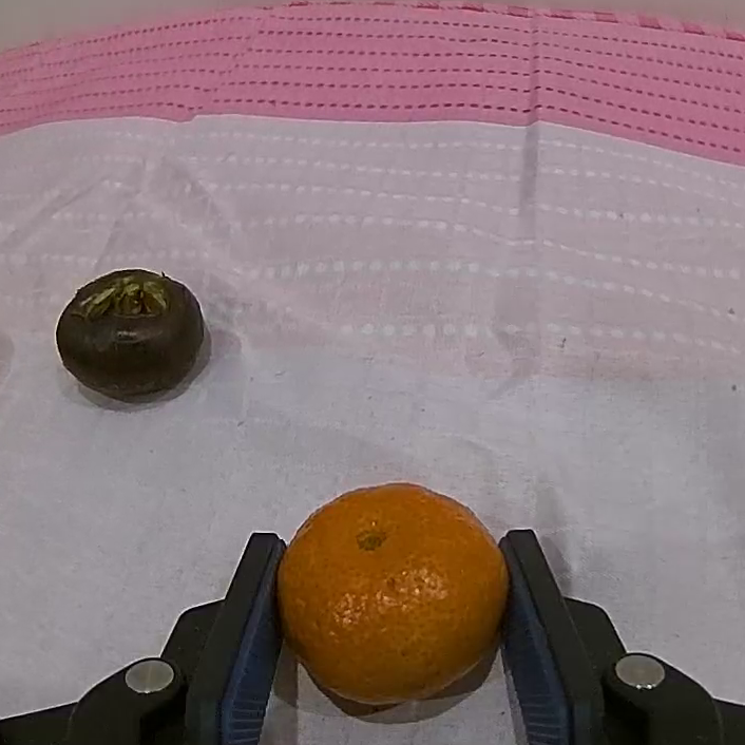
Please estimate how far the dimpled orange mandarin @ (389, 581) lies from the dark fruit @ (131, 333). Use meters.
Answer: Around 0.091m.
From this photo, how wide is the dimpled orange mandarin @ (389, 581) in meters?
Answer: My estimate is 0.036m.
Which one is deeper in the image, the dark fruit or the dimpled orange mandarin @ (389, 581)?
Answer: the dark fruit
